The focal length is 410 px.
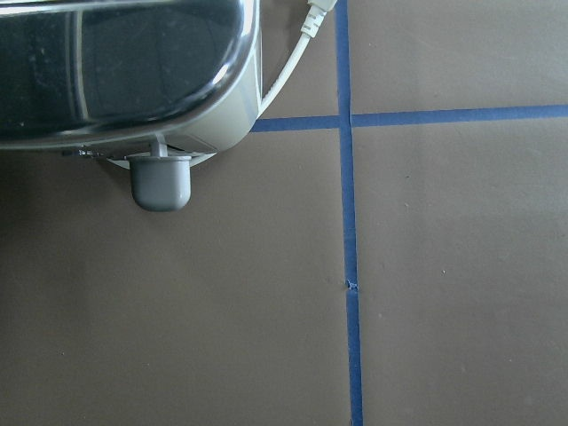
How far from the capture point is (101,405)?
34.1 centimetres

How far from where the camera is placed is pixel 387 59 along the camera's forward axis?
1.066 feet

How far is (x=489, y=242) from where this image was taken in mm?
341

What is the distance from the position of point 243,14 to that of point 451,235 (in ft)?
0.858

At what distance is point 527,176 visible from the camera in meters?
0.337

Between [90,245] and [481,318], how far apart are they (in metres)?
0.326

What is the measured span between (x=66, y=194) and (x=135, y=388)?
0.167m

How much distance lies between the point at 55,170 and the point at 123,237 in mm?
73

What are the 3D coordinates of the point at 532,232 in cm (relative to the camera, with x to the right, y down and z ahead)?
(20.6, 1.4, 34.2)

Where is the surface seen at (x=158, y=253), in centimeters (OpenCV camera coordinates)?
(-10.1, 3.0, 33.2)

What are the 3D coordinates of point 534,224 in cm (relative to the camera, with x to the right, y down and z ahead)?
(20.7, 0.8, 34.1)

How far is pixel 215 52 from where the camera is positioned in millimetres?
144

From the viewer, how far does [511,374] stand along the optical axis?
352 mm

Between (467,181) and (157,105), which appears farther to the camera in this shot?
(467,181)

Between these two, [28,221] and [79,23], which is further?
[28,221]

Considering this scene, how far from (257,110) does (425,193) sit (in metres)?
0.152

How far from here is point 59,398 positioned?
33.9cm

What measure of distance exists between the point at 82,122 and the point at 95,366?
0.262m

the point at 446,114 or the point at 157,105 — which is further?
the point at 446,114

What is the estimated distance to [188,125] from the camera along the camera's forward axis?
15.9cm

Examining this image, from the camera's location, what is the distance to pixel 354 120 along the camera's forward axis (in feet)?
1.077
